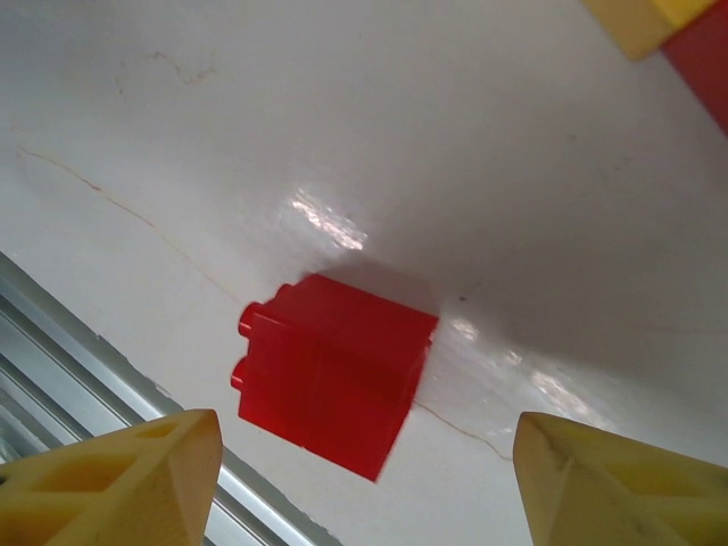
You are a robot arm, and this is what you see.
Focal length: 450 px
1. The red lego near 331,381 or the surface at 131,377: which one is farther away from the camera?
The surface at 131,377 sits farther back.
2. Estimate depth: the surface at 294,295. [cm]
Depth: 11.4 centimeters.
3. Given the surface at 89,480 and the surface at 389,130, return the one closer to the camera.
That would be the surface at 89,480.
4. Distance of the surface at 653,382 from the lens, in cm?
Maybe 10.5 centimeters.
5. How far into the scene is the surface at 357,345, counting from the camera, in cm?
Estimated at 9.8 centimeters.
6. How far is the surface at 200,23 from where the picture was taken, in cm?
Approximately 12.0 centimeters.
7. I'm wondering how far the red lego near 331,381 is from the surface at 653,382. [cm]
Best guess: 7.6 centimeters.
